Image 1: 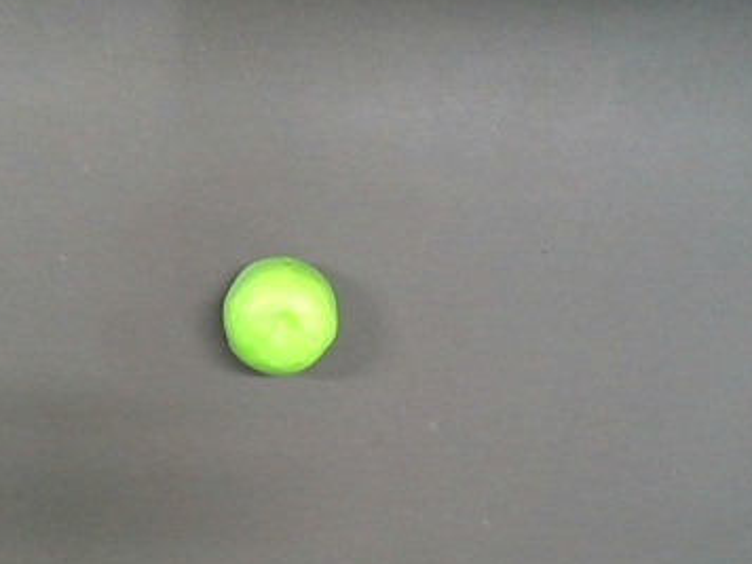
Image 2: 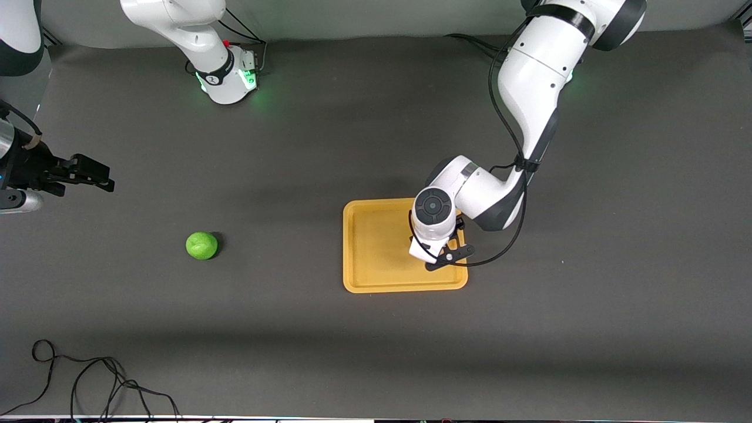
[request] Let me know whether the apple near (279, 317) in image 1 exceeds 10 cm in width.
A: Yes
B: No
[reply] B: No
